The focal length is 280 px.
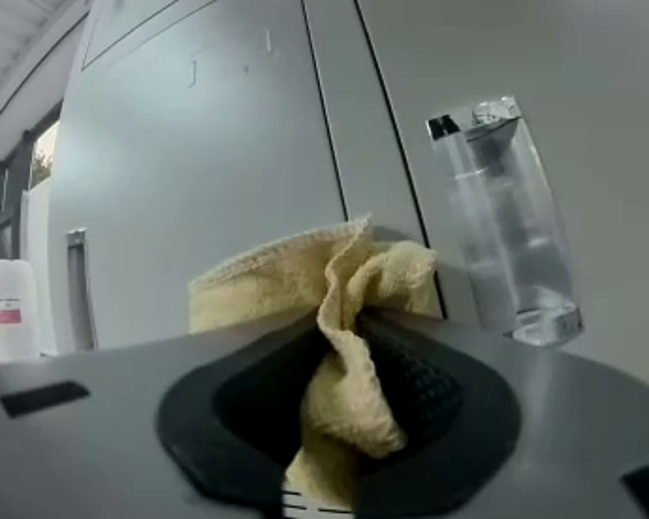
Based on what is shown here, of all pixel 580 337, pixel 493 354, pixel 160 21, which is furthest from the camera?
pixel 160 21

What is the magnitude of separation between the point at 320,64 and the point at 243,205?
0.275 feet

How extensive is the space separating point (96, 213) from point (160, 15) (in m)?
0.174

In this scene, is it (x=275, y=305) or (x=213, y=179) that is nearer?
(x=275, y=305)

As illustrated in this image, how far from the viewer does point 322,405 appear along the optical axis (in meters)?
0.106

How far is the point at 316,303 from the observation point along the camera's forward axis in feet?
0.384

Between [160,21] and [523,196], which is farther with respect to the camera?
[160,21]

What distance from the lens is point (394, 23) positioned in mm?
108

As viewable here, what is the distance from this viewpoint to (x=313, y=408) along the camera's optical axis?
10.6 centimetres

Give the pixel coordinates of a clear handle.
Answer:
[506, 217]

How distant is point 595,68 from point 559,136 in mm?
44

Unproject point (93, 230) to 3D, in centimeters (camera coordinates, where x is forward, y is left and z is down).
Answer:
(19.1, 17.7, -1.1)

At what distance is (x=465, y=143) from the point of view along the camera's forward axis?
0.338 feet

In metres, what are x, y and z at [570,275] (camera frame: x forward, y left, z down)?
(0.094, -0.097, 0.013)

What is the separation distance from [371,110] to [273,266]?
82mm

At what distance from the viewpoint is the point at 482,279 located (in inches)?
4.19

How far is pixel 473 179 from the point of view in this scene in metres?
0.104

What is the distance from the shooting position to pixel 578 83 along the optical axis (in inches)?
3.21
